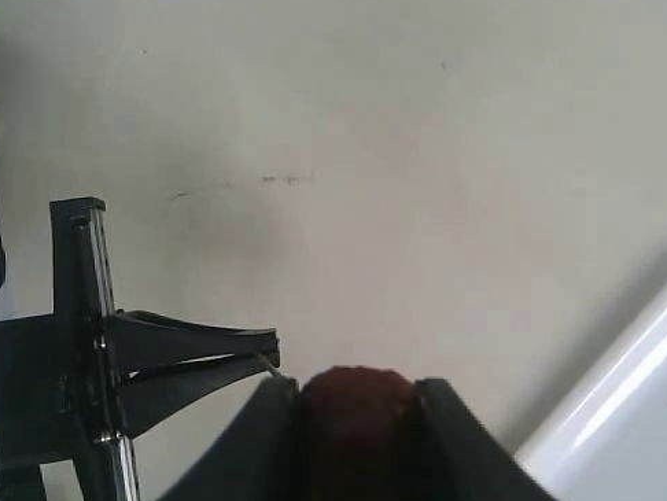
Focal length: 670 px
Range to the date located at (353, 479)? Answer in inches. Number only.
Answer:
4.0
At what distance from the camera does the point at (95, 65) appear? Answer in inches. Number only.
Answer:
30.2
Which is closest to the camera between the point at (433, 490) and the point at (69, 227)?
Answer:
point at (433, 490)
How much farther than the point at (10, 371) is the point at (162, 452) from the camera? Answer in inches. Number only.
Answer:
8.0
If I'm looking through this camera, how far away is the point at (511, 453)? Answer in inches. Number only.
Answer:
11.1
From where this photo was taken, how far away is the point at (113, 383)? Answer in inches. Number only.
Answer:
10.4
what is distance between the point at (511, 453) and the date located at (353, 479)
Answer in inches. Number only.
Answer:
7.9
